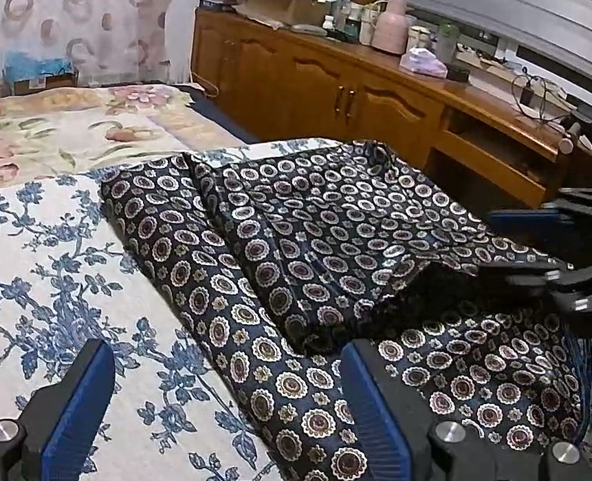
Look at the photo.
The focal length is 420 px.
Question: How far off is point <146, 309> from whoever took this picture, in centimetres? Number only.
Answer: 24.0

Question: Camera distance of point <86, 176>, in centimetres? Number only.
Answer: 33.9

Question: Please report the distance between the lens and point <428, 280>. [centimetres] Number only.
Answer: 26.1

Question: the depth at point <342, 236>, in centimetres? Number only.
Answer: 31.6

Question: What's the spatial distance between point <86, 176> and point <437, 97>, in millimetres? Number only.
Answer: 1174

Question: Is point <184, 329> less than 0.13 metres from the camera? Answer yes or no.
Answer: No.

